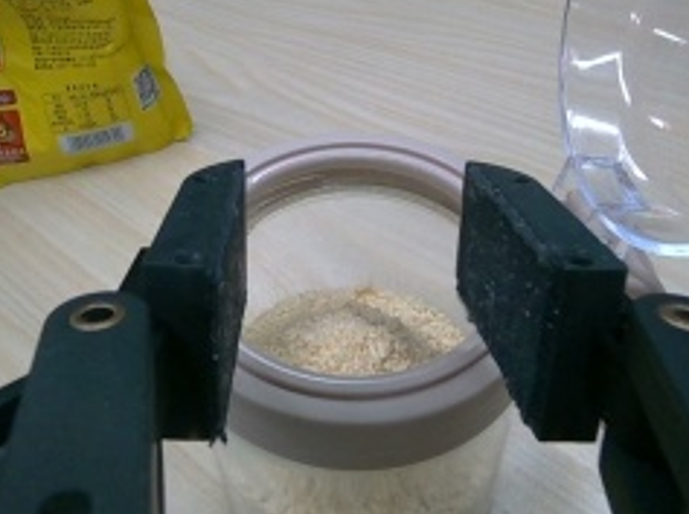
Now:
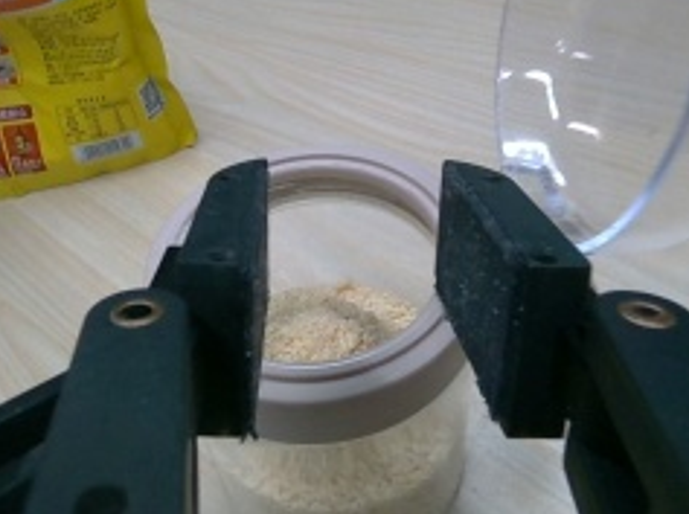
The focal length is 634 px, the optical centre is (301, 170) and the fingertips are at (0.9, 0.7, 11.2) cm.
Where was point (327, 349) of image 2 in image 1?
[356, 359]
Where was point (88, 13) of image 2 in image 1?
out of view
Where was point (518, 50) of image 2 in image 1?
[585, 33]
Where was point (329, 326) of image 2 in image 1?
[358, 333]
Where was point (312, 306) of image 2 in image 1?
[333, 310]
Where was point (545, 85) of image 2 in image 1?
[616, 76]
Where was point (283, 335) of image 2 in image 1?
[307, 343]
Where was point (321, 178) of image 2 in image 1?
[348, 170]
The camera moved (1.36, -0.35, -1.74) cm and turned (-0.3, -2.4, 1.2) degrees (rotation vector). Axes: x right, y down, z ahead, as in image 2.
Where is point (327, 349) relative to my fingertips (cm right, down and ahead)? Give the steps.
Same point in image 1: (356, 359)
Lens distortion: small
Without the rotation = (356, 359) rotated by (0.3, 2.4, -1.2) degrees = (387, 355)
Parallax in x = 387 - 327 = 60 px
Pixels from centre = 387 - 301 = 86 px
Depth = (focal length · move right - pixels from centre · move ahead) / parallax = (634 · 1.36 - 86 · (-1.74)) / 60 = (862.24 - (-149.64)) / 60 = 1011.88 / 60 = 16.9 cm
Right of the camera = (x - centre x) · depth / focal length = (327 - 301) · 16.9 / 634 = 0.7 cm
Down from the camera = (y - centre y) · depth / focal length = (349 - 170) · 16.9 / 634 = 4.8 cm
Offset = (right, down, depth) - fingertips = (0.7, 4.8, 16.9) - (0.9, 0.7, 11.2) = (-0.2, 4.1, 5.7) cm
Between the fingers? no
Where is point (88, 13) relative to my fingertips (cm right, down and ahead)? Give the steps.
Same point in image 1: out of view, so can't triangulate
Depth by eye ≈ 27.7 cm
Right of the camera = (x - centre x) · depth / focal length = (88 - 301) · 27.7 / 634 = -9.3 cm
Down from the camera = (y - centre y) · depth / focal length = (13 - 170) · 27.7 / 634 = -6.9 cm
Offset = (right, down, depth) - fingertips = (-9.3, -6.9, 27.7) - (0.9, 0.7, 11.2) = (-10.2, -7.6, 16.5) cm
Between the fingers? no
